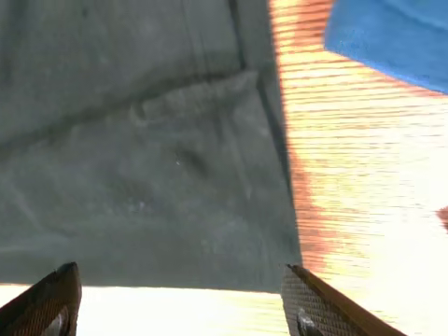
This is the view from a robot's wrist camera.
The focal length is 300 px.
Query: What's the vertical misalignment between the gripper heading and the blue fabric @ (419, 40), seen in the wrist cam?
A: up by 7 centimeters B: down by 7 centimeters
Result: A
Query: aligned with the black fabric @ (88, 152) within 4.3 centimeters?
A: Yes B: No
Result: B
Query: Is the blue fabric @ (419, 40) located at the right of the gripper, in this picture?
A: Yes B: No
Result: A
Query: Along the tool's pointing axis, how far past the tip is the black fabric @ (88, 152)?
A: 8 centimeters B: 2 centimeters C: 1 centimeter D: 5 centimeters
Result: A
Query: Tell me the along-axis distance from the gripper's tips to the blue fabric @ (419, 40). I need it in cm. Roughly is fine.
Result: 4 centimeters
